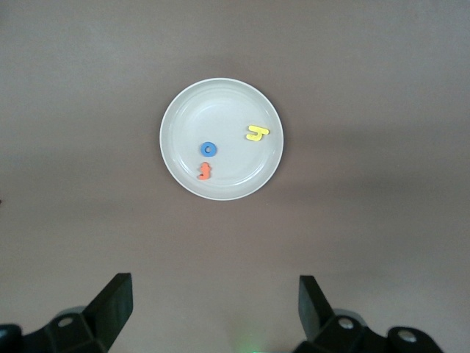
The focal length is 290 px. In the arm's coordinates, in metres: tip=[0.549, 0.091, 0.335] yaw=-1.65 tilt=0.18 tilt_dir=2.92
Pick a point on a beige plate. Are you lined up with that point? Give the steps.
Beige plate: at (220, 98)
Spot straight below the gripper: (233, 155)
Offset right in the picture ≈ -0.018 m
Offset up in the picture ≈ 0.094 m
Picture right, in the arm's axes = (cos(yaw), sin(yaw)) = (cos(-1.65), sin(-1.65)) = (-0.079, -0.997)
Picture up, in the arm's axes = (-sin(yaw), cos(yaw)) = (0.997, -0.079)
Move = offset right * picture right + offset up * picture up = -0.018 * (-0.079, -0.997) + 0.094 * (0.997, -0.079) = (0.095, 0.011) m
Target = tip + move = (0.549, 0.091) + (0.095, 0.011) = (0.644, 0.102) m
Distance to move = sqrt(0.095^2 + 0.011^2) = 0.096 m
Lined up (within 0.02 m)? 0.096 >= 0.02, so no
